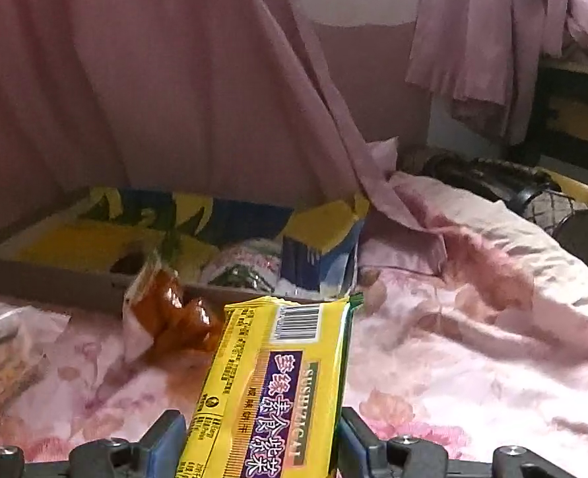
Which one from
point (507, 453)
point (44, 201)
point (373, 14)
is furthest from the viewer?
point (373, 14)

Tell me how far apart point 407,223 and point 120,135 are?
1.176 feet

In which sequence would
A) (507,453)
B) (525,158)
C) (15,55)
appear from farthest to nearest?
(525,158), (15,55), (507,453)

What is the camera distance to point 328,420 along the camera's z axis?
12.5 cm

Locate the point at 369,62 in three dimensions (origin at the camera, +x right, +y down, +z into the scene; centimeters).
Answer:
(12.9, -29.7, 78.6)

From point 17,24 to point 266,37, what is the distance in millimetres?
322

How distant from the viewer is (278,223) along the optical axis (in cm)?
59.0

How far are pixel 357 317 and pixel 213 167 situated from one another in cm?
29.9

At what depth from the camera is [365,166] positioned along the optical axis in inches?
22.76

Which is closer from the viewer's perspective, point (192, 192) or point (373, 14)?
point (192, 192)

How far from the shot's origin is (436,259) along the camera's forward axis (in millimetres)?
488

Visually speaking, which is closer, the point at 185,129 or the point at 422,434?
the point at 422,434

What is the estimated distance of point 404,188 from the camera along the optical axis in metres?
0.581

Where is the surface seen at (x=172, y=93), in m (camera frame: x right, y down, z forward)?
(-0.145, -0.181, 0.576)

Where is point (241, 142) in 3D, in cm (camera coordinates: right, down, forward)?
(-6.4, -12.0, 60.5)

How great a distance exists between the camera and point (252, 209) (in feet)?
1.967

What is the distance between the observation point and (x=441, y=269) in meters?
0.485

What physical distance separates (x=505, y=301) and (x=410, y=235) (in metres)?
0.147

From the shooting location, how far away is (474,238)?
0.462 metres

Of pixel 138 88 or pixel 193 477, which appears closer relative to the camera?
pixel 193 477

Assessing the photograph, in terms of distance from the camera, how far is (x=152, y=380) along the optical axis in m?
0.309

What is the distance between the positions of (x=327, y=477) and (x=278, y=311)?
0.066 m

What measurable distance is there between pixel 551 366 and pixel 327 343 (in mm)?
290
